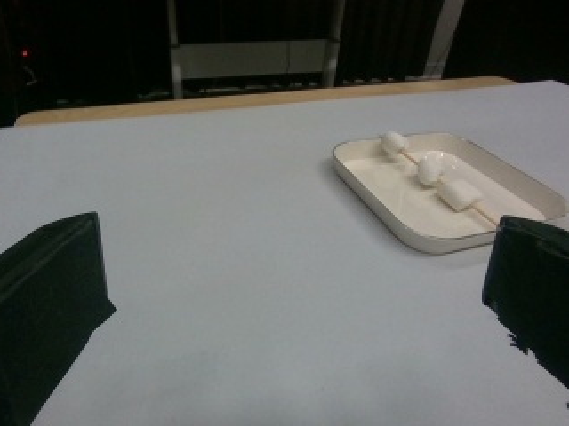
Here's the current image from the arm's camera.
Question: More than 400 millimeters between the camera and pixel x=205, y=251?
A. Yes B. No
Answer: B.

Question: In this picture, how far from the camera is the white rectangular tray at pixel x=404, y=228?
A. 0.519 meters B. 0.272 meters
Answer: B.

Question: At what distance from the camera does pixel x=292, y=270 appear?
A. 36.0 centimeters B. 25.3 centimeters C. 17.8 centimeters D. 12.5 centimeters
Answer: B.

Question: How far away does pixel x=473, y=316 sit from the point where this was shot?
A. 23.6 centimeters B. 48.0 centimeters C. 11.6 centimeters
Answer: A.

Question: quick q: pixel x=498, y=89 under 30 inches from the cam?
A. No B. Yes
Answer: B.

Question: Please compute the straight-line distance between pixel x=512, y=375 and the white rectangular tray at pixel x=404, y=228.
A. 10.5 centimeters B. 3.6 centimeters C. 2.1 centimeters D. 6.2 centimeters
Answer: A.

